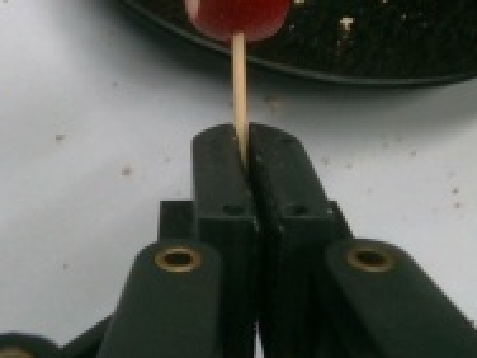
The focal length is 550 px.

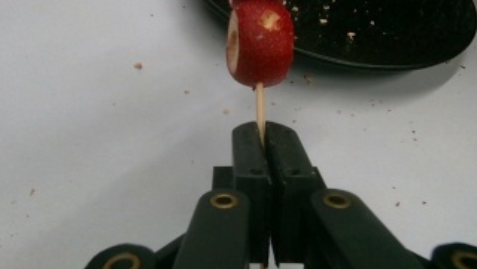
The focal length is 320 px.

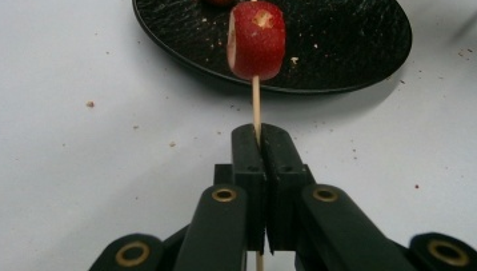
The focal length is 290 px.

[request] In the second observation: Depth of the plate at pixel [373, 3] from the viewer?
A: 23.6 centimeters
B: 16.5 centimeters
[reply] A
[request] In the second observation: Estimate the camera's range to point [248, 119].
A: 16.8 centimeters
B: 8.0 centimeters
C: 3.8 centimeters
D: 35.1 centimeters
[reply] A
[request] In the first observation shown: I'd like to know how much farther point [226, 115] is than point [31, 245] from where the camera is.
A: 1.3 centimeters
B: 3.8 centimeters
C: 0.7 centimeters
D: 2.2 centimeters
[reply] B
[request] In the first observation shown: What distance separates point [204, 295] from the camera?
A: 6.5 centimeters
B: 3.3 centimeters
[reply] A
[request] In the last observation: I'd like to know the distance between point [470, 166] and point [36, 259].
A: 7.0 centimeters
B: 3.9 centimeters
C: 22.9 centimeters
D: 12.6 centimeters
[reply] C
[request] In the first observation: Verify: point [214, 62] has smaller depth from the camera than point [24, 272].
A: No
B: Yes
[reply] A
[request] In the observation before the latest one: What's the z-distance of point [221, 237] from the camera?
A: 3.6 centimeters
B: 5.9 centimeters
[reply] B
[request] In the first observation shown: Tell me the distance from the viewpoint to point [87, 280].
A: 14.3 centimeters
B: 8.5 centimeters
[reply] A
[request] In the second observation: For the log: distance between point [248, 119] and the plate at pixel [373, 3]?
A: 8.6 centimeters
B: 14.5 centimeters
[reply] B
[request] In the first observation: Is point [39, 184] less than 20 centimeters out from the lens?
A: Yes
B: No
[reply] A
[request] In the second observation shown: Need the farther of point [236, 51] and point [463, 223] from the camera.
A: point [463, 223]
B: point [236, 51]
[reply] A
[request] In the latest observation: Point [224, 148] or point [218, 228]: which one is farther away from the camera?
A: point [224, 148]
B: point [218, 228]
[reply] A
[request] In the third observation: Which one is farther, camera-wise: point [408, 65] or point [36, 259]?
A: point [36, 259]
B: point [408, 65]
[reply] B
